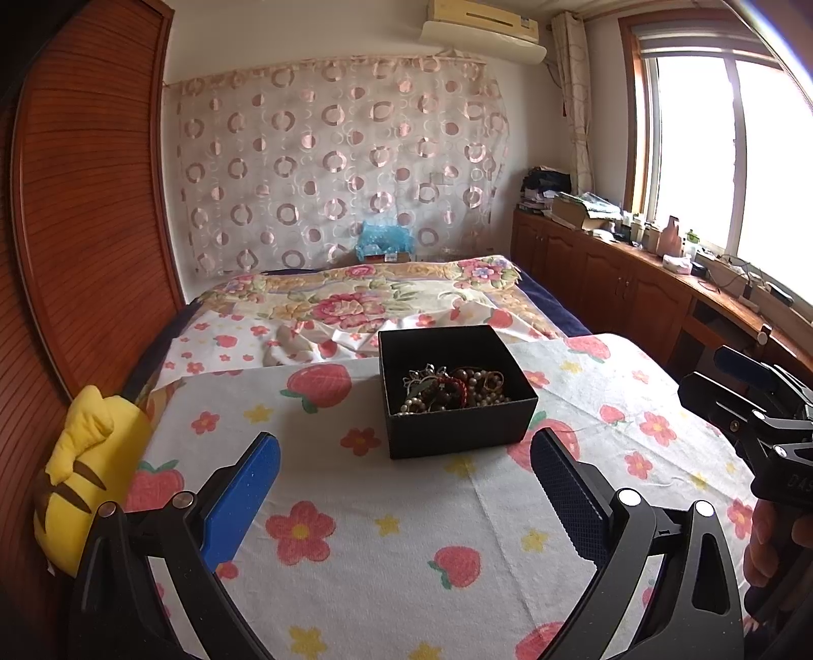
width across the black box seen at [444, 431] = 14.4 centimeters
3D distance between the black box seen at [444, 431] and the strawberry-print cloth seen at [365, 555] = 11.6 centimeters
